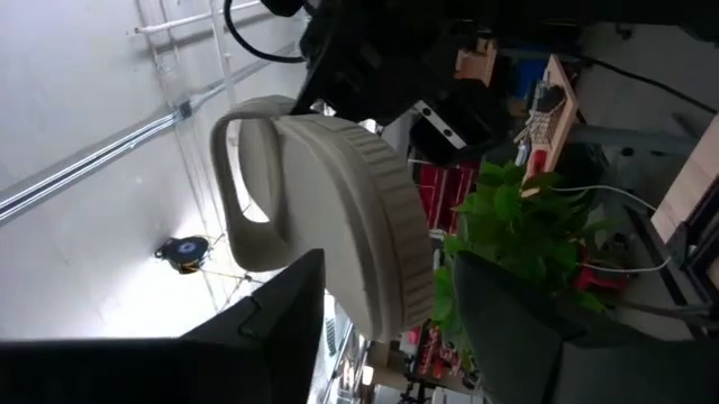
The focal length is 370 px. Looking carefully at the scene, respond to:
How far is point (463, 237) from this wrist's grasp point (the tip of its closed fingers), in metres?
0.283

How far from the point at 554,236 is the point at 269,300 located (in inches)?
13.20

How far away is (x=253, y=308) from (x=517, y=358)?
54 millimetres

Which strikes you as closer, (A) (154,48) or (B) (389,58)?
(B) (389,58)

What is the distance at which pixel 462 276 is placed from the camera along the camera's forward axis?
0.341ft

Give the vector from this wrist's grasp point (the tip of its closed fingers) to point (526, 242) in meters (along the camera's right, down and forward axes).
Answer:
(0.141, 0.016, 0.224)

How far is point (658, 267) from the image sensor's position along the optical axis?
225.0 centimetres

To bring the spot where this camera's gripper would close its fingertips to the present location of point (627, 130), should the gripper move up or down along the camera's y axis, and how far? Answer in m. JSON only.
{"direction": "up", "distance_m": 0.484}

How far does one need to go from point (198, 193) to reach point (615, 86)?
156.27 inches

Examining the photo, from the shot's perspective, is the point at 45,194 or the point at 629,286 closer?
the point at 45,194

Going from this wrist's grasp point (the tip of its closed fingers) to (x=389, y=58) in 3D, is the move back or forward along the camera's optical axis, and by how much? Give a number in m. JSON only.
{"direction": "forward", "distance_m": 0.106}

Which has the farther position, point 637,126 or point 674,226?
point 637,126

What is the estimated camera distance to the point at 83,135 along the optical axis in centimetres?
225.8

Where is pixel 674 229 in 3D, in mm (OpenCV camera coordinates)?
(590, 46, 678)

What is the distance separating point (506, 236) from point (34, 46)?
2.690 m

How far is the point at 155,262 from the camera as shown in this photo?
2.863m

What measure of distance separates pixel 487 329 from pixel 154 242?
10.577ft

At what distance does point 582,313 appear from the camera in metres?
0.067

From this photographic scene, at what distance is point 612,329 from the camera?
0.202 ft

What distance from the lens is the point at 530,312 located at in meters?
0.069

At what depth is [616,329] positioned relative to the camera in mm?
62

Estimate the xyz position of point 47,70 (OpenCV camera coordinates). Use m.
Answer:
(-1.786, -0.768, 2.043)

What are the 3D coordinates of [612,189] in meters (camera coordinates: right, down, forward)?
(1.867, -0.120, 2.680)

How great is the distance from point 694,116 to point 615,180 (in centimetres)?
67.9

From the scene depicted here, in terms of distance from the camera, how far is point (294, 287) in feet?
0.253

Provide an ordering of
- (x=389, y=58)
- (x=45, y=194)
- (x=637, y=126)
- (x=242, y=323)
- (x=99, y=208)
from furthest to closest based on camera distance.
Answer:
(x=637, y=126) > (x=99, y=208) > (x=45, y=194) > (x=389, y=58) > (x=242, y=323)

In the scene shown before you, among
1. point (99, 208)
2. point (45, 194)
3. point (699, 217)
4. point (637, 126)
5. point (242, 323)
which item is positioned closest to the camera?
point (242, 323)
